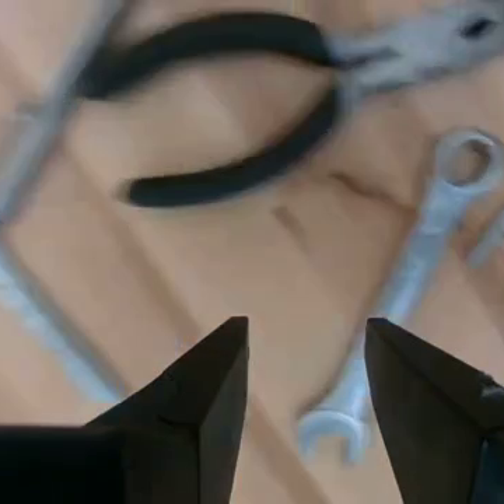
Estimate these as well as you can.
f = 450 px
If this photo were mirrored by mistake, on which side of the silver combination wrench @ (412, 266) would the black-handled pliers @ (237, 34) appear, left or right?
A) right
B) left
=> A) right
Suppose a gust pushed the silver combination wrench @ (412, 266) leftward in the camera's view. Would that bring it nearer to the black-handled pliers @ (237, 34) side to side?
A) no
B) yes
=> B) yes
Suppose you tipped the photo onto its side so its top edge faced right. Which of the black-handled pliers @ (237, 34) or the silver combination wrench @ (412, 266) would sit nearer the right edge?
A) the black-handled pliers
B) the silver combination wrench
=> A) the black-handled pliers
